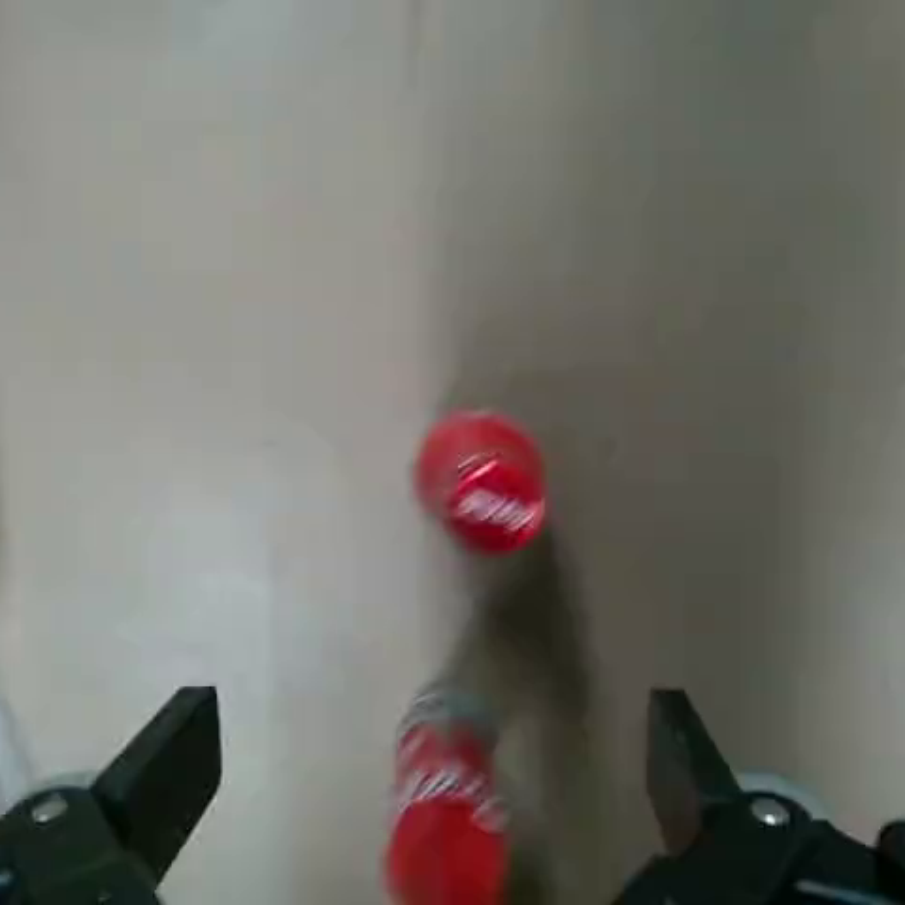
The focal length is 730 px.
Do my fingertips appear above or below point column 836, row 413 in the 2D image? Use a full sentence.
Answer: The fingertips appear below point column 836, row 413 in the 2D image.
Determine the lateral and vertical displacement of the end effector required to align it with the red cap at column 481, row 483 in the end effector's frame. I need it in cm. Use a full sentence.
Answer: The gripper is lined up with the red cap at column 481, row 483 once it moves 1 cm to the right and 4 cm up.
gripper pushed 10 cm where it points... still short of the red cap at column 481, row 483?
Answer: no
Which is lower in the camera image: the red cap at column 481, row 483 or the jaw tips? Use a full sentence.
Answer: The jaw tips are lower in the camera image.
